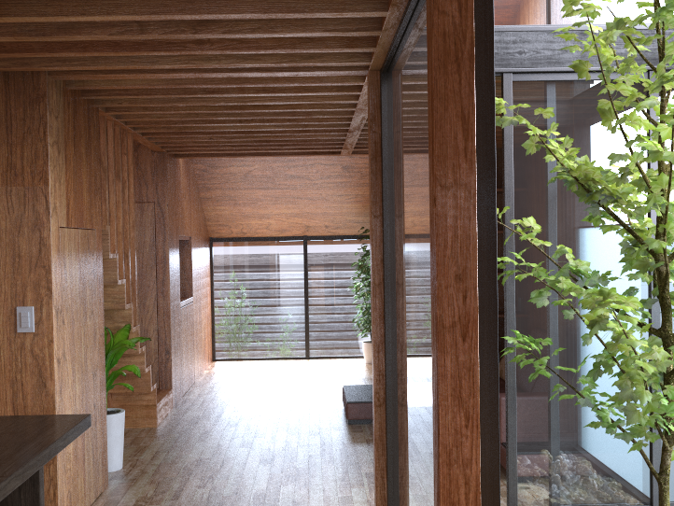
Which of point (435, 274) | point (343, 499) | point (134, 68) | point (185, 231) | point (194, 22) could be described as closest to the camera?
point (435, 274)

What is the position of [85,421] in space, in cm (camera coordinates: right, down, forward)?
(-109, 73, 355)

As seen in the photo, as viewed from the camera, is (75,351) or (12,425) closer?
(12,425)

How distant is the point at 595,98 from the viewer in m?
4.13

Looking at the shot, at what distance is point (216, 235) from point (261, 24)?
715cm

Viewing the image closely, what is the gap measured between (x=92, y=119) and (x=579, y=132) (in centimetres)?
273

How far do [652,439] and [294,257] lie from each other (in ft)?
24.7

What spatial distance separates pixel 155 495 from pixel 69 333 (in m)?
1.17

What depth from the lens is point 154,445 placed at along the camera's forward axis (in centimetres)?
600

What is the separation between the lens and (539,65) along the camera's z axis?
4099 millimetres

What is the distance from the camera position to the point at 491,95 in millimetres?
2049

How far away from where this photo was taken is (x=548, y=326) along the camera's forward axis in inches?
163

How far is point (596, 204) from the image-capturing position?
3.19 metres

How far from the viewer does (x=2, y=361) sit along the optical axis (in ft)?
13.2

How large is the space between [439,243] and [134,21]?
6.25 feet

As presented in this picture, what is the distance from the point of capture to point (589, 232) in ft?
13.6

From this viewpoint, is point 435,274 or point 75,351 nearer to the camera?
point 435,274

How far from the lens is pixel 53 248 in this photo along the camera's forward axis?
4.04 metres

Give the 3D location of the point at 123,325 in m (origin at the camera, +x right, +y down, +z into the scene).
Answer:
(-1.50, 0.51, 5.78)

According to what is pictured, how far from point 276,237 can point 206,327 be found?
56.8 inches

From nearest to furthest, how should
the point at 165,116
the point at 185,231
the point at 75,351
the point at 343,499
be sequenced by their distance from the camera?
1. the point at 75,351
2. the point at 343,499
3. the point at 165,116
4. the point at 185,231

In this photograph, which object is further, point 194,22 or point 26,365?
point 26,365

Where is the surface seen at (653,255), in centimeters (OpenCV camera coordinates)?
(119, 1, 314)
